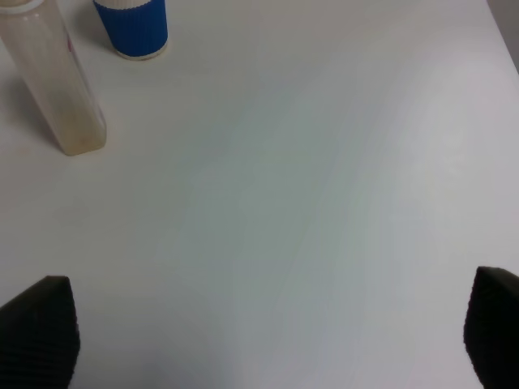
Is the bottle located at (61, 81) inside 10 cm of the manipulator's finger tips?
No.
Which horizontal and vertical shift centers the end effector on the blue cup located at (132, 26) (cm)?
About 12.0 cm left and 4.6 cm up.
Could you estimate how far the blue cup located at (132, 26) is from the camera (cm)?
Its depth is about 45.9 cm.
